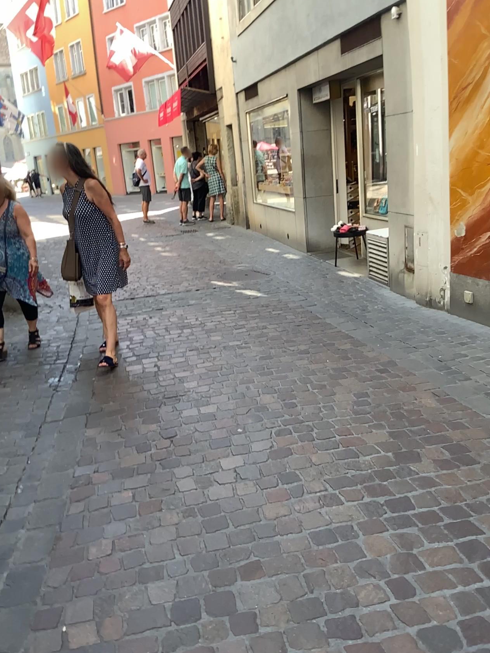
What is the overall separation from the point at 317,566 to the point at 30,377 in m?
2.97

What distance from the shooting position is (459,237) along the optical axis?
15.6ft

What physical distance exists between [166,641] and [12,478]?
4.76 feet

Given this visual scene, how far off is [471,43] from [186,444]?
3419 millimetres

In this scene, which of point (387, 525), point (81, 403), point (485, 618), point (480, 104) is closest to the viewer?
point (485, 618)

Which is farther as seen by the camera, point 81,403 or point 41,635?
point 81,403

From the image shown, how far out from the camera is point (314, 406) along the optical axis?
139 inches

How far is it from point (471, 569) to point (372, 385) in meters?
1.74

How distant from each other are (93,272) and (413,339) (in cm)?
242

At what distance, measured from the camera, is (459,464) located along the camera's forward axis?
2.75 meters

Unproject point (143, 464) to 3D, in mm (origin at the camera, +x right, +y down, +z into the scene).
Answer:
(-495, 669, 3023)

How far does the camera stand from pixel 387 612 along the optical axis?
6.32 ft

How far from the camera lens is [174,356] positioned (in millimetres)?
4619

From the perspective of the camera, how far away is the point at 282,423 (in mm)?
3329

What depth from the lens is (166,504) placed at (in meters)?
2.64

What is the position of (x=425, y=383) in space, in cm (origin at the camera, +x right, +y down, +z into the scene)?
(108, 34, 375)

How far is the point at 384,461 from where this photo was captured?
2.83 metres

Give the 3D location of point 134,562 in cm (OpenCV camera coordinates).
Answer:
(-40, 86, 227)

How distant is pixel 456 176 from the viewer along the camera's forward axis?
461cm

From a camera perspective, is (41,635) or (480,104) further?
(480,104)

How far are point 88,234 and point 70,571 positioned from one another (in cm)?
277

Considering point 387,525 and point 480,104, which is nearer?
point 387,525

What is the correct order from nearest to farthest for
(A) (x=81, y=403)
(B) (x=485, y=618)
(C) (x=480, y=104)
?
(B) (x=485, y=618) < (A) (x=81, y=403) < (C) (x=480, y=104)
